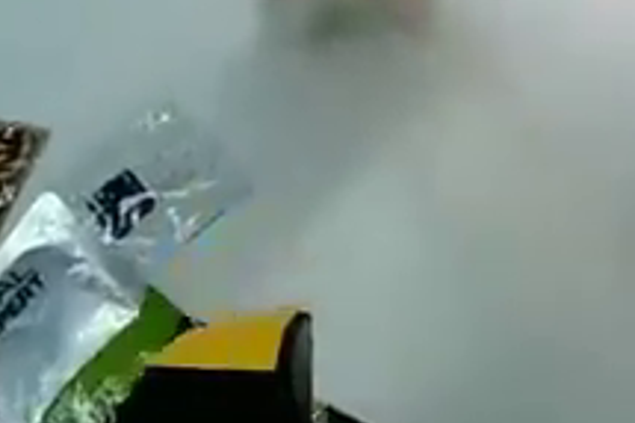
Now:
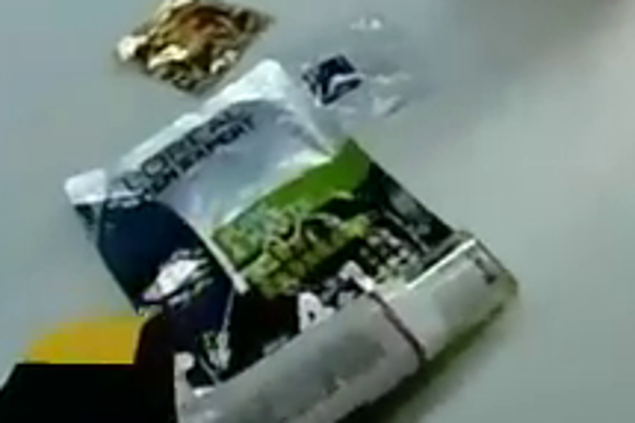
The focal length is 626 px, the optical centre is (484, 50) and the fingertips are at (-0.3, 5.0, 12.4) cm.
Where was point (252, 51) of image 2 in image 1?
[30, 182]
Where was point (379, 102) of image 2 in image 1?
[180, 224]
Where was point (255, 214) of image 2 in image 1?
[64, 406]
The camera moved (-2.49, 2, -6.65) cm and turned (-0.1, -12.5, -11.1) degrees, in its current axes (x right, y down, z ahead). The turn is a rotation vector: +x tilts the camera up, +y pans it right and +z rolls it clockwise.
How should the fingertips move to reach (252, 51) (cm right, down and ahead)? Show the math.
Same point in image 1: (30, 182)
Lens distortion: too large to triangulate
Depth by eye ≈ 30.0 cm
Right of the camera ≈ -11.7 cm
Down from the camera ≈ 0.1 cm
From the fingertips = (right, down, depth) - fingertips = (-11.7, 0.1, 30.0) - (-0.3, 5.0, 12.4) = (-11.4, -4.9, 17.6) cm
Is that point where the fingertips would close? no
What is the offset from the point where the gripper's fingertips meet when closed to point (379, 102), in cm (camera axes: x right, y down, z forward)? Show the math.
Same point in image 1: (180, 224)
Lens distortion: too large to triangulate
Depth by eye ≈ 28.4 cm
Right of the camera = (x - centre x) · depth / focal length = (379 - 484) · 28.4 / 626 = -4.8 cm
Down from the camera = (y - centre y) · depth / focal length = (102 - 50) · 28.4 / 626 = 2.4 cm
From the fingertips = (right, down, depth) - fingertips = (-4.8, 2.4, 28.4) - (-0.3, 5.0, 12.4) = (-4.5, -2.6, 16.0) cm
Is that point where the fingertips would close? no
